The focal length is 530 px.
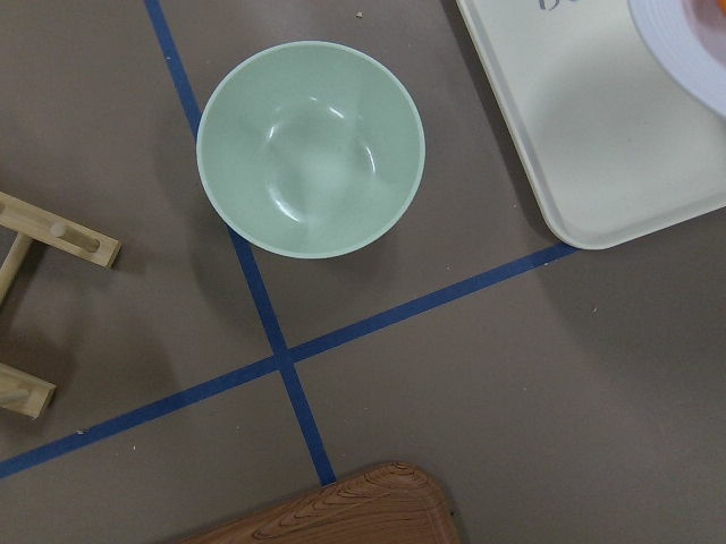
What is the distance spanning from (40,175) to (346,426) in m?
0.268

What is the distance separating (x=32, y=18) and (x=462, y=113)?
1.030 feet

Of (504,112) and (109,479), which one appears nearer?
(109,479)

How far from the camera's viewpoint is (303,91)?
1.125ft

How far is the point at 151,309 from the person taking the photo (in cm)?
35.0

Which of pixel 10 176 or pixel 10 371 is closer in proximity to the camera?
pixel 10 371

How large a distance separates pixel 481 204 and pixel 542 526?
21.6 cm

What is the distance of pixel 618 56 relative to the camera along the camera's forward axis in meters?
0.386

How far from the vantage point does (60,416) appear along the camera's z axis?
33.8 cm

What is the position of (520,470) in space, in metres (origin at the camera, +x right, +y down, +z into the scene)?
(0.103, 0.129, 0.344)

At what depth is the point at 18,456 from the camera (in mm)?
334

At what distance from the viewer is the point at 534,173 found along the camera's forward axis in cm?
36.4

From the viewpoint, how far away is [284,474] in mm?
339

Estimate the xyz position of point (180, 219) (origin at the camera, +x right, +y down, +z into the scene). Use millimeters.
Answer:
(-124, -37, 358)

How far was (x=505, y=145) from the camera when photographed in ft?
1.226

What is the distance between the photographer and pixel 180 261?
0.354m

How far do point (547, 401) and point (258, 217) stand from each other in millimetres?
226

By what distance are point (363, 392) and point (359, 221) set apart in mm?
113

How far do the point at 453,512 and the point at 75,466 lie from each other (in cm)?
24.3

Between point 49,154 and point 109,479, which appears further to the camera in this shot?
point 49,154

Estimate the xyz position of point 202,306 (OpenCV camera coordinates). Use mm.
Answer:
(-107, 22, 351)
